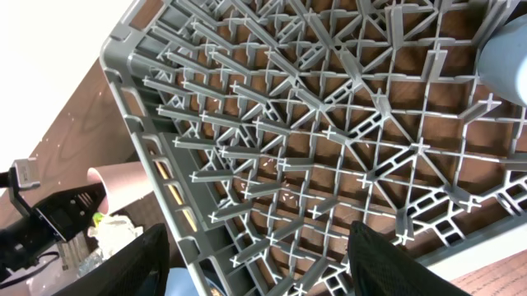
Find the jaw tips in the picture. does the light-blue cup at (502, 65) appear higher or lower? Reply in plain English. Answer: The light-blue cup at (502, 65) is higher in the picture.
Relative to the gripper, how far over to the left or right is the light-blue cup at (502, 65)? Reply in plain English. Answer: To be in line with the light-blue cup at (502, 65), the fingertips should slide 17.8 cm right.
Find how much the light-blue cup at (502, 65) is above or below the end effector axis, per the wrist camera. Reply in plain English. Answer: The vertical component of the light-blue cup at (502, 65)'s offset from the gripper axis, in the wrist image, is 4.4 cm up.
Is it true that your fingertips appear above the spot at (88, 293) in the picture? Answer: Yes.
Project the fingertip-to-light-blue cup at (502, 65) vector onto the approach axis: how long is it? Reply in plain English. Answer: Ignoring sideways offset, the light-blue cup at (502, 65) is ahead of the fingertips along the gripper's axis by 13.3 cm.
